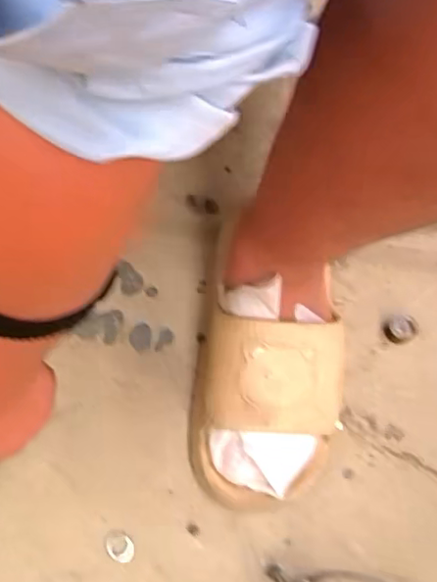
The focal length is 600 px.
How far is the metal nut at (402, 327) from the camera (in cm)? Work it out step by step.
Endpoints: (381, 328), (419, 328)
Physical size ≈ 3.4 cm
Apparent size = 419 - 381 = 38 px
Depth = focal length * physical size / apparent size = 600 * 3.4 / 38 = 53.7 cm
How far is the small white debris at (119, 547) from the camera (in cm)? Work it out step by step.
Endpoints: (119, 531), (119, 563)
Physical size ≈ 2.7 cm
Apparent size = 563 - 531 = 32 px
Depth = focal length * physical size / apparent size = 600 * 2.7 / 32 = 50.6 cm
